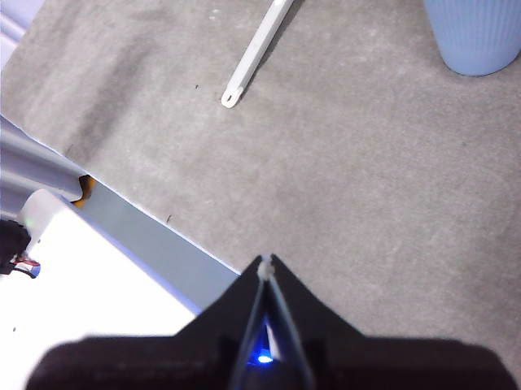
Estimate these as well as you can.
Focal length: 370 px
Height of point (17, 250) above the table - 0.016 m
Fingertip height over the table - 0.162 m
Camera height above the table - 0.283 m
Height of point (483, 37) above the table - 0.048 m
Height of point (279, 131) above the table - 0.000 m
